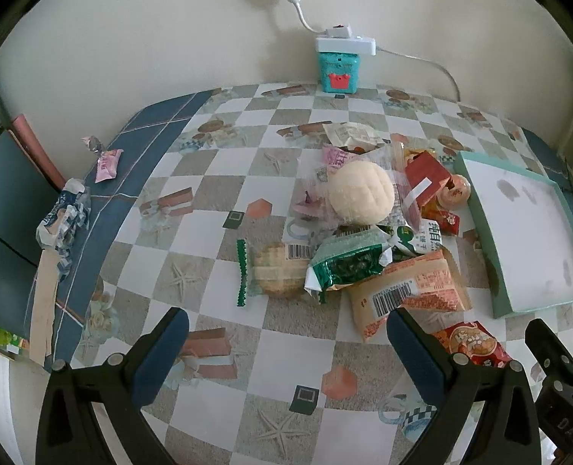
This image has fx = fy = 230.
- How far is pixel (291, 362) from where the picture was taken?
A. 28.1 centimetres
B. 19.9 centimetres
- B
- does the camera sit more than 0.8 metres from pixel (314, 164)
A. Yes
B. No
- B
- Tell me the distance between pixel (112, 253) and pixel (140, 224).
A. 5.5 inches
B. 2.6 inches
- B
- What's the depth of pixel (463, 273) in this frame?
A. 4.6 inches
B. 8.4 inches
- B
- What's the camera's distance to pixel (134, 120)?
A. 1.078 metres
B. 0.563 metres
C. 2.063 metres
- B
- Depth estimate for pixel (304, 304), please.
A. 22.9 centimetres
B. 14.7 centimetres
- A
